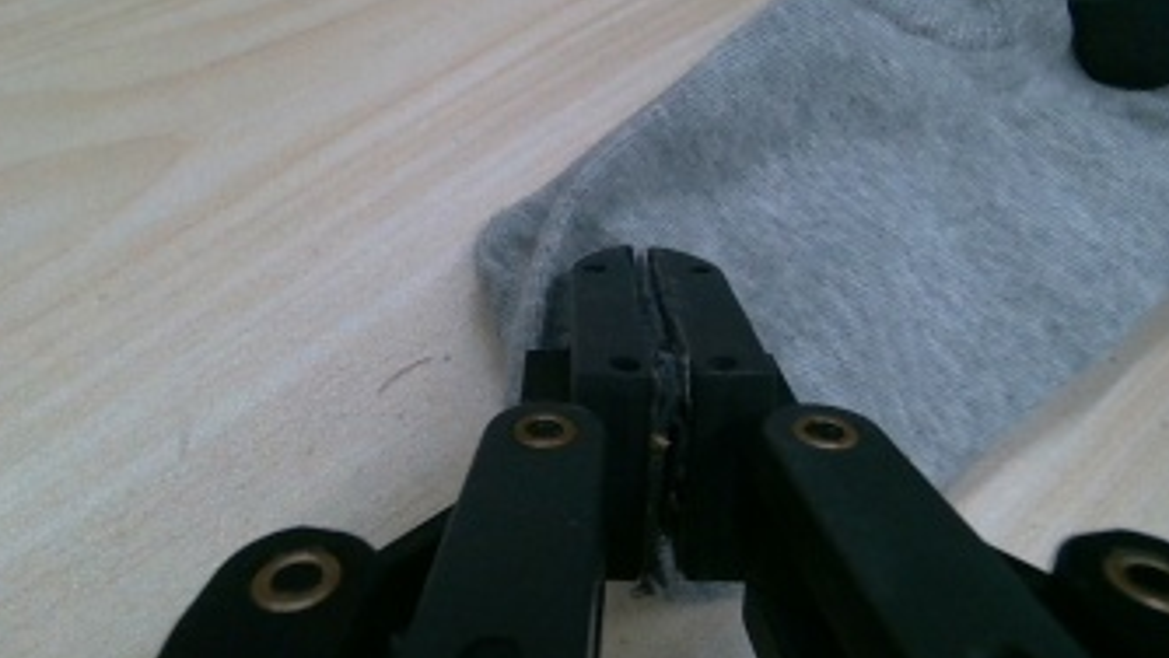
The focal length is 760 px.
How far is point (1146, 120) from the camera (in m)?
0.14
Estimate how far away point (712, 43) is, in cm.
15.5
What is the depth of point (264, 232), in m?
0.12
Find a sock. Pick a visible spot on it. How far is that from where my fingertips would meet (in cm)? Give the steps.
Where the fingertips would meet: pixel (646, 320), depth ≈ 11.2 cm
Sock: pixel (925, 190), depth ≈ 12.3 cm
Forward = object depth − fingertip depth = 12.3 − 11.2 = 1.1 cm
Right of the fingertips ≈ 4.6 cm
Down from the fingertips ≈ -2.0 cm
Straight-line distance = √(forward² + right² + down²) = √(1.1² + 4.6² + (-2.0)²) = 5.1 cm
